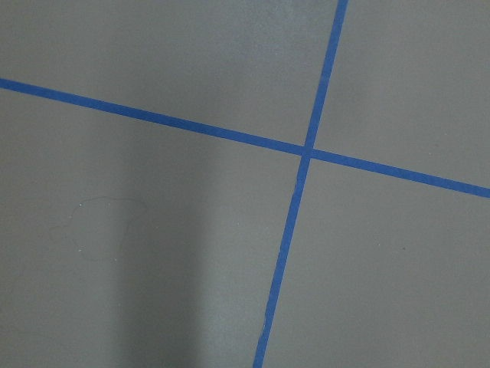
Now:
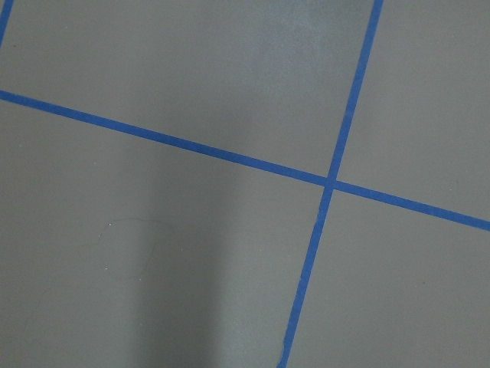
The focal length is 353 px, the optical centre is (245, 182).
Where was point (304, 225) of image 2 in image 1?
[282, 196]
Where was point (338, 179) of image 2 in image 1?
[315, 147]
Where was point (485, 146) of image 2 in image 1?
[464, 107]
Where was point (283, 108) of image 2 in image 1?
[256, 75]
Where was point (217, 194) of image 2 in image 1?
[191, 168]
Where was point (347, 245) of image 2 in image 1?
[327, 215]
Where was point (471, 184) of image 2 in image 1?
[450, 147]
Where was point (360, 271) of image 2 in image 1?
[340, 240]
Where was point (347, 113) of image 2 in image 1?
[323, 79]
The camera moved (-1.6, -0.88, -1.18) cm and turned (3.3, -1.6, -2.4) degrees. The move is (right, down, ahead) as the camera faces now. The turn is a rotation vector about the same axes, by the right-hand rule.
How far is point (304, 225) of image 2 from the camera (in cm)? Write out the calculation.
Same point in image 1: (282, 196)
Lens distortion: small
Without the rotation = (282, 196) rotated by (-3.3, 1.6, 2.4) degrees = (291, 218)
Shift in x = 291 - 304 = -13 px
Pixels from centre = 291 - 245 = 46 px
Depth = (focal length * move right - pixels from centre * move ahead) / shift = (353 * (-1.6) - 46 * (-1.18)) / (-13) = (-564.8 - (-54.28)) / (-13) = -510.52 / (-13) = 39.3 cm
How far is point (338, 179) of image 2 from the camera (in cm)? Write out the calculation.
Same point in image 1: (315, 147)
Lens distortion: small
Without the rotation = (315, 147) rotated by (-3.3, 1.6, 2.4) degrees = (326, 170)
Shift in x = 326 - 338 = -12 px
Pixels from centre = 326 - 245 = 81 px
Depth = (focal length * move right - pixels from centre * move ahead) / shift = (353 * (-1.6) - 81 * (-1.18)) / (-12) = (-564.8 - (-95.58)) / (-12) = -469.22 / (-12) = 39.1 cm
